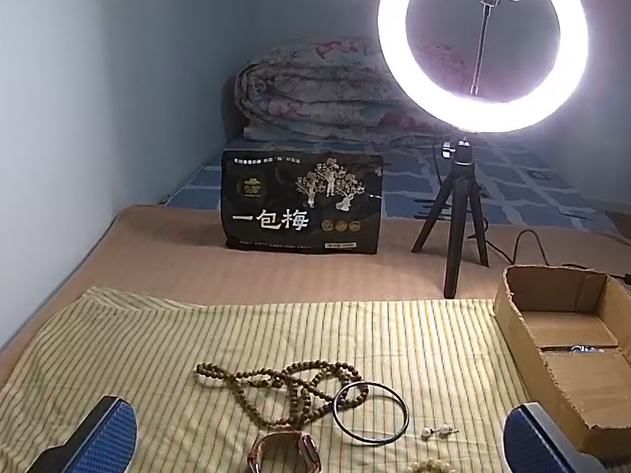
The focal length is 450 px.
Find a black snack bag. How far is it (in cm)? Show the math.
Pixel: (304, 200)
Endpoints: (219, 195), (381, 202)
Apparent span = √((381 - 219)² + (202 - 195)²) = 162 px
Physical span ≈ 23.5 cm
Depth = focal length · physical span / apparent span = 450 · 23.5 / 162 = 65.3 cm
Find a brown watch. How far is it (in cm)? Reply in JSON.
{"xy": [284, 463], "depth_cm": 34.6}
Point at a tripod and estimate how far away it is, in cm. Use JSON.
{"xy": [482, 39], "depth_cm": 45.4}
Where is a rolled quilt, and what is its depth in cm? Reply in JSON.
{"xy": [314, 91], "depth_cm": 123.0}
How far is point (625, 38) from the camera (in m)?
1.39
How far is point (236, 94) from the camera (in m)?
1.23
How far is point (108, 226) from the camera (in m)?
0.70
